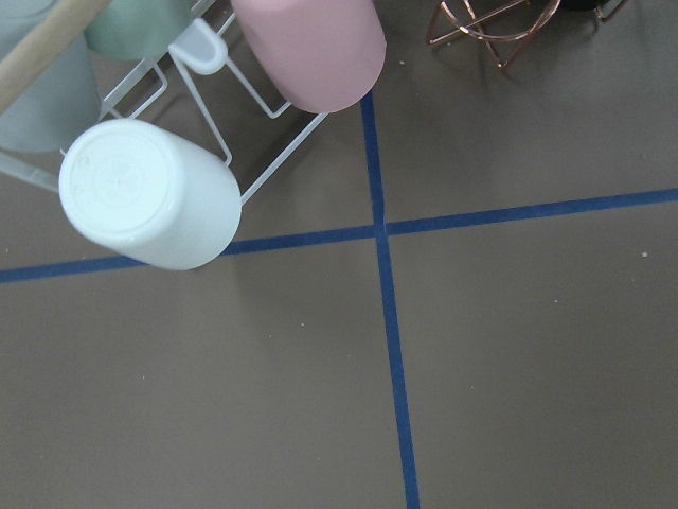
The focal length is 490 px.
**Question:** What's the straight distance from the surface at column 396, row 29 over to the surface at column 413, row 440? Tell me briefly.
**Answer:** About 31.4 centimeters, straight-line.

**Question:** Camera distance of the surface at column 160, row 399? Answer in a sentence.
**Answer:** It's about 37.0 centimeters away.

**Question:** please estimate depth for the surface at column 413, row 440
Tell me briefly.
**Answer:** Somewhere near 36.6 centimeters.

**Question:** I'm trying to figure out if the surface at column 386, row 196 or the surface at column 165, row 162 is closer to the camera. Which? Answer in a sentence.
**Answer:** The surface at column 165, row 162 is closer to the camera.

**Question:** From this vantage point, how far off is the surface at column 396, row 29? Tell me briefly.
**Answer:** About 38.3 centimeters.

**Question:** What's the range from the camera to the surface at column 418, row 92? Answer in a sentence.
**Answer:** That's 38.0 centimeters.

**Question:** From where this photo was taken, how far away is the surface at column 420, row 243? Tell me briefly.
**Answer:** Somewhere near 37.4 centimeters.

